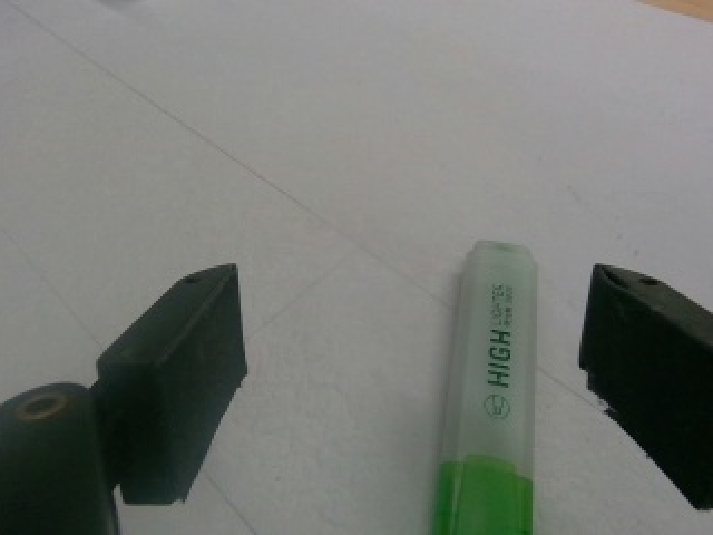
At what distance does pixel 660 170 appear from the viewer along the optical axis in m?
0.222

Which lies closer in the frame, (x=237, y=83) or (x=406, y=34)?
(x=237, y=83)

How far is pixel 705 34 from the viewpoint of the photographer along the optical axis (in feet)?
0.995

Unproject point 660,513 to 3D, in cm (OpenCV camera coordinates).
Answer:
(8.5, 6.9, 13.2)

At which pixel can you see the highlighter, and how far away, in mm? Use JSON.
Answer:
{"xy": [491, 391], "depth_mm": 139}

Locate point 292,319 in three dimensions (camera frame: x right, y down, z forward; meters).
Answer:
(-0.022, 0.019, 0.172)

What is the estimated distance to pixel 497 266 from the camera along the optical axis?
6.60 inches

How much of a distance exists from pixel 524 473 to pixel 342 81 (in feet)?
0.720

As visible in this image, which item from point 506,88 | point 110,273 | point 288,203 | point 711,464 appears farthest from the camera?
point 506,88

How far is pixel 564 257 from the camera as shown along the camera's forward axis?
19.0 centimetres

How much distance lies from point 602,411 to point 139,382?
0.140m

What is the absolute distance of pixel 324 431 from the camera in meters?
0.147

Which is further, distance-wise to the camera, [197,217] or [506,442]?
[197,217]

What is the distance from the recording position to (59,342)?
0.168 m

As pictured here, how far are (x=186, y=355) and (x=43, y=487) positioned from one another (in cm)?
2.5

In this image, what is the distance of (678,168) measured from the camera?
223mm

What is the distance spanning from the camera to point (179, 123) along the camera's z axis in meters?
0.245

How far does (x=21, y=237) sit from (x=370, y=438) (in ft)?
0.532
